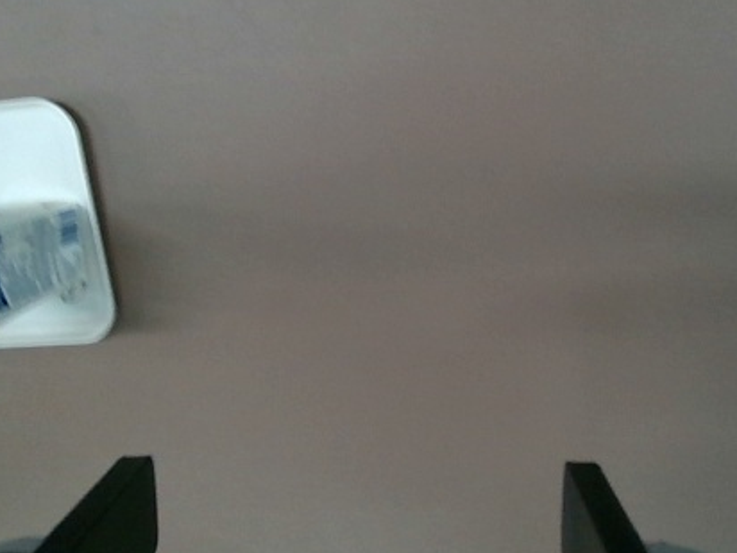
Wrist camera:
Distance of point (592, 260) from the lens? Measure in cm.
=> 56.6 cm
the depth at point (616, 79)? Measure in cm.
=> 51.8 cm
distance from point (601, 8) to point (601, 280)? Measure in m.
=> 0.218 m
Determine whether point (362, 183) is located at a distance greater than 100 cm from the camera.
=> No
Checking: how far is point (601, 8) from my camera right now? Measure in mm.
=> 503 mm
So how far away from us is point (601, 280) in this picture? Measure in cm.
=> 57.0 cm
